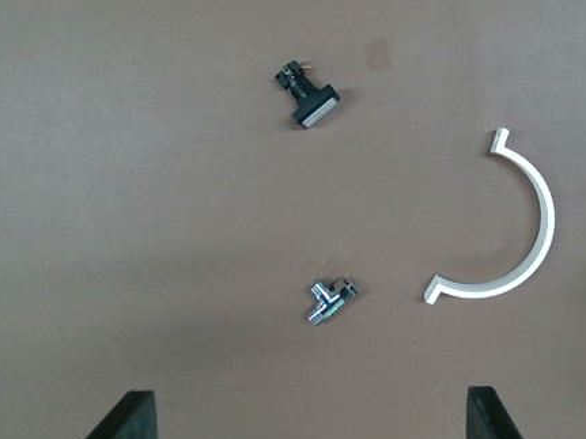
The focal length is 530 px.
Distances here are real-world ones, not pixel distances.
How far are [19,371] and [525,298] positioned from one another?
1.868 feet

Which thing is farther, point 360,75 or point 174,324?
point 174,324

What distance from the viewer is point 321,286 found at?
21.88 inches

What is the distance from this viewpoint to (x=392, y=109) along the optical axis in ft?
1.748

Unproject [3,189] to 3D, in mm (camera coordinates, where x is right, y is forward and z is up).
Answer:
(-315, 610, 34)

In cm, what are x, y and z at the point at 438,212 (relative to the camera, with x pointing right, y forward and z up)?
(15.3, 53.9, 0.7)

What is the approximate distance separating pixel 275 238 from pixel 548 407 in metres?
0.347

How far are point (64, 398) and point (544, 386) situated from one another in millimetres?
535

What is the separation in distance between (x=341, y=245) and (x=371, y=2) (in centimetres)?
25.3

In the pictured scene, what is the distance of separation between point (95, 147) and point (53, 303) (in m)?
0.183

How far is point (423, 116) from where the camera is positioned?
0.529m

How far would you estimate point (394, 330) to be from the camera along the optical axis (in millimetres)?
563

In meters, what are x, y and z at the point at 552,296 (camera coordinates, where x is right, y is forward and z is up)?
(0.274, 0.532, -0.082)

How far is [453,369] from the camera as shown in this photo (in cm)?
55.8

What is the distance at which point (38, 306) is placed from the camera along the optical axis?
0.622 metres

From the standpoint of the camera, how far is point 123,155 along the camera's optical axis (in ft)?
1.914

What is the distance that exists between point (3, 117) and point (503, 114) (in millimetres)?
533

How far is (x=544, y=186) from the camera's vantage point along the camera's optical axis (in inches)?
19.89

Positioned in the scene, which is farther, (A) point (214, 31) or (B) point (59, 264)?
(B) point (59, 264)

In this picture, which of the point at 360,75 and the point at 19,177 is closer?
the point at 360,75

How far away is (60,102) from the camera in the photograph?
58.6 cm
